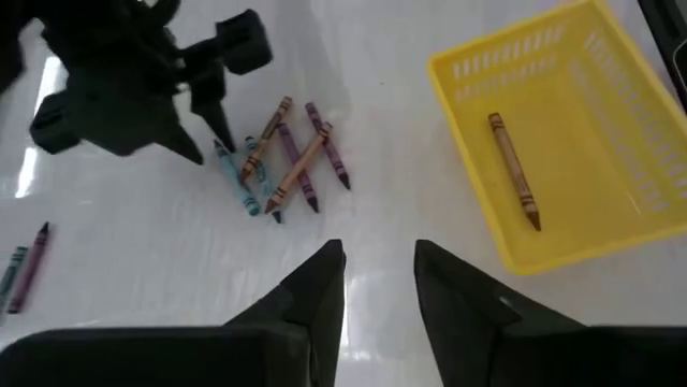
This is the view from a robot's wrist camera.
How far off is the point at (284, 234) from whoever took this picture (m)? A rough figure will do. Digits only. -> 0.30
I need to know if the point at (339, 63) is closer than 0.7 m to the camera. -> Yes
From where this photo was taken, how far away is the point at (162, 81) (m)? A rough figure will do. Digits only. -> 0.22
